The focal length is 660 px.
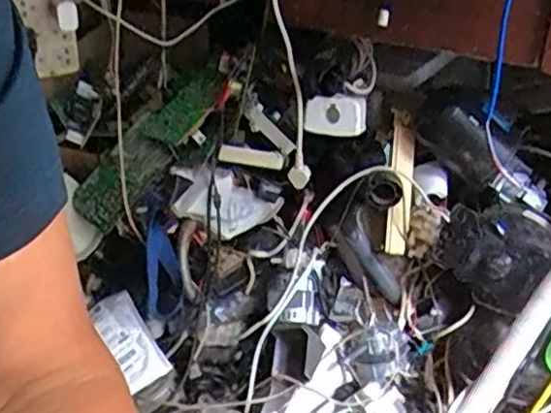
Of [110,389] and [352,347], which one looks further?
[352,347]

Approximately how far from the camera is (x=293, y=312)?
3.310 ft

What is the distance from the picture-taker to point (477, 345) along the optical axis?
39.44 inches

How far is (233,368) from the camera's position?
108.2 centimetres

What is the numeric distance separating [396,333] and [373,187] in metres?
0.225

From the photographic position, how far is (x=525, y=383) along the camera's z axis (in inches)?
36.35

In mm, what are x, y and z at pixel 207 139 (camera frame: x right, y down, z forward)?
(-100, -99, 976)

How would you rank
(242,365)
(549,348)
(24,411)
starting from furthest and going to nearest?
(242,365) > (549,348) > (24,411)

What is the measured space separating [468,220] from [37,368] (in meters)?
0.786

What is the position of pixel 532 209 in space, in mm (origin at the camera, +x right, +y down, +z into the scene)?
(397, 5, 1005)

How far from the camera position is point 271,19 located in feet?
3.088

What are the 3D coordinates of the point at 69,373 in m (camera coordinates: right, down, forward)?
(-0.097, 0.079, 0.317)

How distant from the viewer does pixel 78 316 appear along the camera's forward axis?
1.093 ft

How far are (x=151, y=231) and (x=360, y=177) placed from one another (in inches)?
12.81

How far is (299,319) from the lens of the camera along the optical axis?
100.8cm

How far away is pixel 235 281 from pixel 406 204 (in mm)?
309

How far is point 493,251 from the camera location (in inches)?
37.72

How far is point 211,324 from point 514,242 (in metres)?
0.476

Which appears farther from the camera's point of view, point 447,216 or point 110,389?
point 447,216

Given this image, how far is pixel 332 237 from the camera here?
1140 millimetres

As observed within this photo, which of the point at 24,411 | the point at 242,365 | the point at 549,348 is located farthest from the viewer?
the point at 242,365

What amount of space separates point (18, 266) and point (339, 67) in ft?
2.352

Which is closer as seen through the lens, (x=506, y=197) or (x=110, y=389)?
(x=110, y=389)
